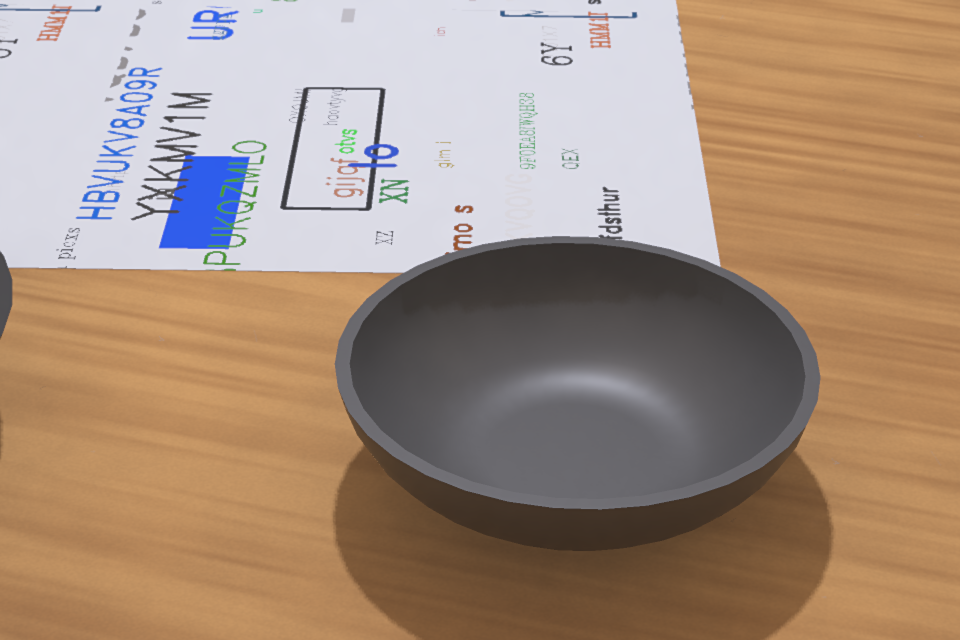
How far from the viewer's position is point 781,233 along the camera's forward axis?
0.50 metres

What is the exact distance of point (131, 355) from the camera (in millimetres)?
452

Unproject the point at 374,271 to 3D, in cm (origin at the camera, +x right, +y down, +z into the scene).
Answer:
(-2.6, -1.2, 48.3)

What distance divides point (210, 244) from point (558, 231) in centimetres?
8.7

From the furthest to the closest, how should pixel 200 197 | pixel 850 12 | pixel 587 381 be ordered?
pixel 850 12
pixel 200 197
pixel 587 381

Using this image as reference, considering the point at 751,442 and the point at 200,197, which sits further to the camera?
the point at 200,197

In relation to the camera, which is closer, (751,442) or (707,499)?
(707,499)

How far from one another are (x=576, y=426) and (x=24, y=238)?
0.516ft

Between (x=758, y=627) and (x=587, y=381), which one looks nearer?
(x=758, y=627)

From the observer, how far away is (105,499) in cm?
40.8

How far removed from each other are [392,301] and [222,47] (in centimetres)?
19.1

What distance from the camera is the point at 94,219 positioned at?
1.651 ft

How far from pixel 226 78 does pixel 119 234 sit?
0.09 m

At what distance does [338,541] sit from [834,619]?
0.322 feet

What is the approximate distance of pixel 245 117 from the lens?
551 millimetres

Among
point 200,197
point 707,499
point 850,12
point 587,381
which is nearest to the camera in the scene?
point 707,499

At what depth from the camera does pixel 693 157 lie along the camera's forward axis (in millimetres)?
533

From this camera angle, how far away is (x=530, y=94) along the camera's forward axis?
56.4cm

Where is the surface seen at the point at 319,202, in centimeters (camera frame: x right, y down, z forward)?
(-4.1, -3.0, 51.1)

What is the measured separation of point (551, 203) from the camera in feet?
1.68

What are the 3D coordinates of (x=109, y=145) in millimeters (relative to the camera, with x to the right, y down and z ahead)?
(-100, -47, 537)

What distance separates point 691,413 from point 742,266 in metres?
0.07

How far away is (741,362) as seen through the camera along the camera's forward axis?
42.4cm
